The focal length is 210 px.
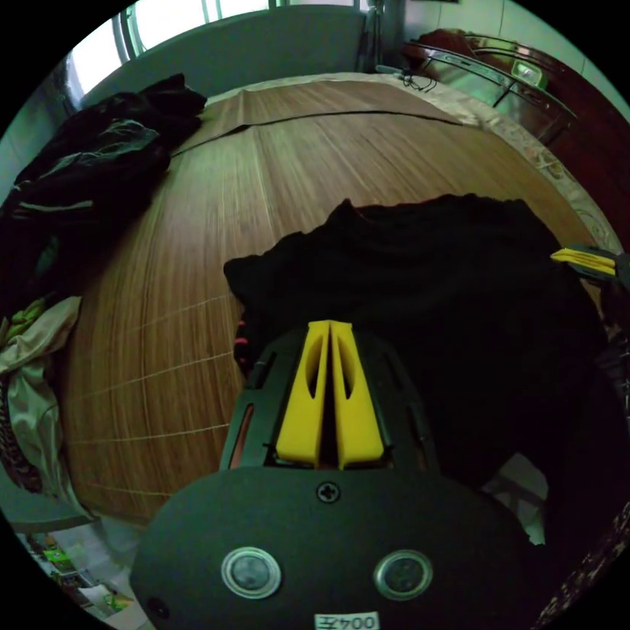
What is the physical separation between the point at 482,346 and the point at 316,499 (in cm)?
19.6

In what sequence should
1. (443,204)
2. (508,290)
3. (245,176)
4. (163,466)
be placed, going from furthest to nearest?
1. (245,176)
2. (443,204)
3. (508,290)
4. (163,466)

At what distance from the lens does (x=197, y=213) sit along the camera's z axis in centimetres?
26.6

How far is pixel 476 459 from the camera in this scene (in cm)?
12.2

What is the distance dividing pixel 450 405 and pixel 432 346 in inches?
2.09

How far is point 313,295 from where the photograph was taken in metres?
0.189

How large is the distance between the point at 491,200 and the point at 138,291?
53.4cm

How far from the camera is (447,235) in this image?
21.5 centimetres

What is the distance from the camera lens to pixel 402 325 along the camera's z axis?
17.2 centimetres

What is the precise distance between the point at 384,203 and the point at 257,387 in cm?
27.1

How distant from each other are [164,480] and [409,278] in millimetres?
322

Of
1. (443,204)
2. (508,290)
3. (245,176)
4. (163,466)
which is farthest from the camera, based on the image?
(245,176)

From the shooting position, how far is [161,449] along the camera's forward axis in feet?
0.493

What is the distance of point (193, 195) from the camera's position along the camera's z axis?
0.286 m

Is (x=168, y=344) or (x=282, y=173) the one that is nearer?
(x=168, y=344)

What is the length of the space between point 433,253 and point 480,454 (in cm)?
20.9

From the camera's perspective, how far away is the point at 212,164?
32.0 cm

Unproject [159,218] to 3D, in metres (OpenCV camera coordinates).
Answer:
(-0.257, -0.161, 0.275)

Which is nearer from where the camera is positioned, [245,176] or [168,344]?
[168,344]

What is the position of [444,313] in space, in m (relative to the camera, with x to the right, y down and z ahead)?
(0.120, -0.003, 0.173)

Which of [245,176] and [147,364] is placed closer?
[147,364]

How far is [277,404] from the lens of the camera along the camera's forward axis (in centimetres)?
7.3

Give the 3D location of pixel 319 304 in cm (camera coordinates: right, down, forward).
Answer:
(0.4, -0.9, 18.4)
